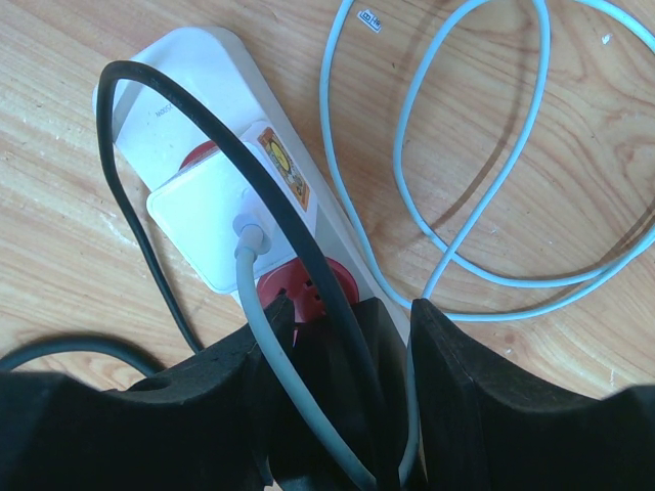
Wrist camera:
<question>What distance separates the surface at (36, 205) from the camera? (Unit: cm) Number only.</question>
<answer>17.9</answer>
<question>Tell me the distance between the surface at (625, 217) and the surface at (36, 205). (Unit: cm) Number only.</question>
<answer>23.7</answer>
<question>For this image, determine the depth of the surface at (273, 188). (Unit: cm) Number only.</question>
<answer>9.6</answer>
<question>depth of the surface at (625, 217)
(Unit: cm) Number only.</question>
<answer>17.4</answer>
